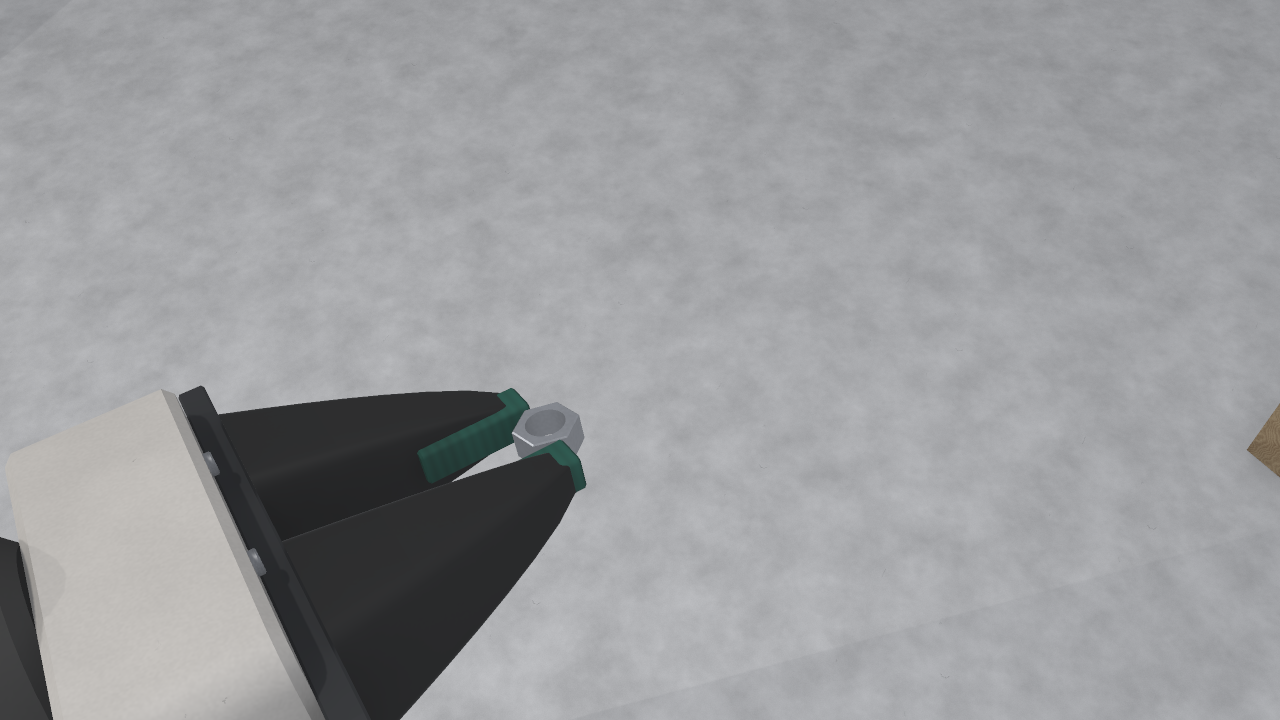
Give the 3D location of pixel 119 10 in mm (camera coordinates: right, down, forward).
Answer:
(-934, -627, 2023)

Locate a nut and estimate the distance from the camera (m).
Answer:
(546, 424), 0.246 m

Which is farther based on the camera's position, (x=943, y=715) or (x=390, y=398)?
(x=943, y=715)

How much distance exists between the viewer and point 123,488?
0.21m

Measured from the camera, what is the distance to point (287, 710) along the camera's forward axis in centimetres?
17.6

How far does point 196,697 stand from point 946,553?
122.6cm

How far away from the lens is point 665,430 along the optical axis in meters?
1.43

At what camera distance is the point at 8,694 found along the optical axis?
0.589 ft

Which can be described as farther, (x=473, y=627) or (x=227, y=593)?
(x=473, y=627)

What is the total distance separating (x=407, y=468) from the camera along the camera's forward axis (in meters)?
0.24

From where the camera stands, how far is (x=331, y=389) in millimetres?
1482

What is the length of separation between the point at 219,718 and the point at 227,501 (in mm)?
61

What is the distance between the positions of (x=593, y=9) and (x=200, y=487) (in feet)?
6.18

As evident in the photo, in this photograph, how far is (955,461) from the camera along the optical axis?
138.3 centimetres

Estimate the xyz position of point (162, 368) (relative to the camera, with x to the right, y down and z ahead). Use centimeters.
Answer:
(-64.1, 1.1, 151.2)

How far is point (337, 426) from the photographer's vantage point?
9.30 inches

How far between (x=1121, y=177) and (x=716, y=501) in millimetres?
831
